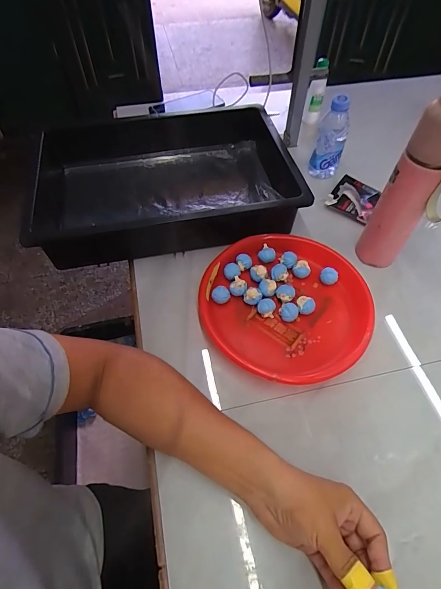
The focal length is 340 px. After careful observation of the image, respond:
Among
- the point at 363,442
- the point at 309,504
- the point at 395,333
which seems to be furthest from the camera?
the point at 395,333

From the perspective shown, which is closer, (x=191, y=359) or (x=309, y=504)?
(x=309, y=504)

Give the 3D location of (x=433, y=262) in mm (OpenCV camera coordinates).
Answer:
(367, -56, 585)

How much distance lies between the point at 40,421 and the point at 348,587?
0.327 meters

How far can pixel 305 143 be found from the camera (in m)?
0.851

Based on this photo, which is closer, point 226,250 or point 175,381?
point 175,381

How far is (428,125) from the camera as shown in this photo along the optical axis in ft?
1.304

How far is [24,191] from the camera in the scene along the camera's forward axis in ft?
5.136

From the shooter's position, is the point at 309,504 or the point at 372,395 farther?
the point at 372,395

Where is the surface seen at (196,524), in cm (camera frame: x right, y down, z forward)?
(-2.7, 25.5, 37.7)

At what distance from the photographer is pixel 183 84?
2364mm

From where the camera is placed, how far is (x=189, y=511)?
38.4 cm

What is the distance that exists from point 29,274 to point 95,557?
124.4cm

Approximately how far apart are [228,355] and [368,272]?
29.6cm

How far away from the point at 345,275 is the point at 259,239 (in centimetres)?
15.2

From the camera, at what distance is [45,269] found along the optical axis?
4.730ft

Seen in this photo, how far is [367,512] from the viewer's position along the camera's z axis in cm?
33.9

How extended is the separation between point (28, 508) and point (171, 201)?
512 millimetres

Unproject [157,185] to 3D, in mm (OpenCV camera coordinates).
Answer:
(-128, -220, 686)

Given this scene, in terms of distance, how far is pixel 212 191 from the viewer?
0.669 metres

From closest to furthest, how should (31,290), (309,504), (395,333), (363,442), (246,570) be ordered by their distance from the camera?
(309,504) < (246,570) < (363,442) < (395,333) < (31,290)

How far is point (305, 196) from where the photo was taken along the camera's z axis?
54.0cm

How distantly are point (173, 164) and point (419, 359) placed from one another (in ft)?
1.949
